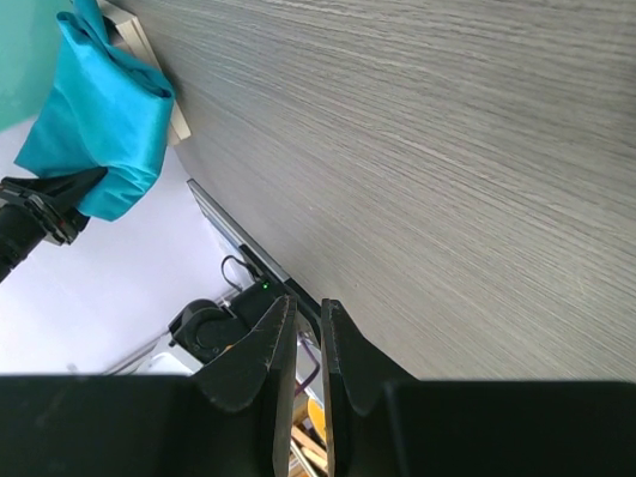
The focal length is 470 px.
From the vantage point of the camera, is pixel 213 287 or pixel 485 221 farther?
pixel 213 287

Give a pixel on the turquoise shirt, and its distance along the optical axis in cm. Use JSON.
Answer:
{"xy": [100, 120], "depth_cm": 54.4}

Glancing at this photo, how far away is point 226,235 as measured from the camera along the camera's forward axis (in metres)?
0.783

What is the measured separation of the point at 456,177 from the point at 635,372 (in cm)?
9.5

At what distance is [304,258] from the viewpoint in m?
0.458

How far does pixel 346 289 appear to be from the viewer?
400 millimetres

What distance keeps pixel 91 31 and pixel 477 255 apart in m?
0.469

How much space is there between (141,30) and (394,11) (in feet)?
1.341

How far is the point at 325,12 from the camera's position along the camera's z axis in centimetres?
20.1

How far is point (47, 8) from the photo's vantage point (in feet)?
1.995

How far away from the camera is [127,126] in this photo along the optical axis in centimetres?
53.3

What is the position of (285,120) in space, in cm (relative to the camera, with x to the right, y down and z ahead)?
(-2.1, -7.6, 30.5)

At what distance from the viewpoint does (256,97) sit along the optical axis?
32.5 centimetres

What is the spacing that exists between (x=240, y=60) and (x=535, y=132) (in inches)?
8.77

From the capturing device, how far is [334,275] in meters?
0.408

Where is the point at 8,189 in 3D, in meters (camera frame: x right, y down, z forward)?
(-0.365, -0.057, 0.548)

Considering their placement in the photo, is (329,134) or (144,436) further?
(329,134)

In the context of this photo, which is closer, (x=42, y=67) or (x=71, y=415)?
(x=71, y=415)
